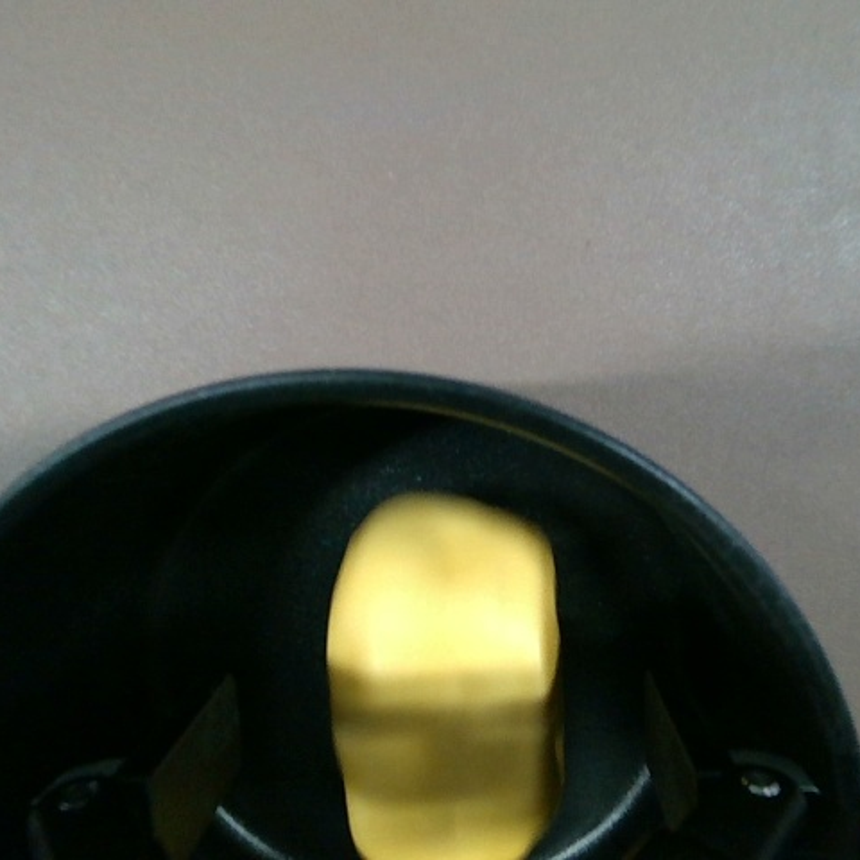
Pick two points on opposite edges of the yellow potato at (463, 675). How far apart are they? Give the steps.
Physical size ≈ 4.9 cm
Endpoints: (329, 678), (556, 674)
Apparent size = √((556 − 329)² + (678 − 674)²) = 227 px
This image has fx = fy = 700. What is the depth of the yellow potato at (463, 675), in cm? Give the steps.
Distance from the camera = focal length × physical size / apparent size = 700 × 4.9 / 227 = 15.1 cm
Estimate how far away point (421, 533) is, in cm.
15.5
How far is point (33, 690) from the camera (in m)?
0.146
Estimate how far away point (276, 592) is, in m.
0.195
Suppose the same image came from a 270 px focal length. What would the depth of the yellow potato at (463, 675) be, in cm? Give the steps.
Distance from the camera = focal length × physical size / apparent size = 270 × 4.9 / 227 = 5.8 cm
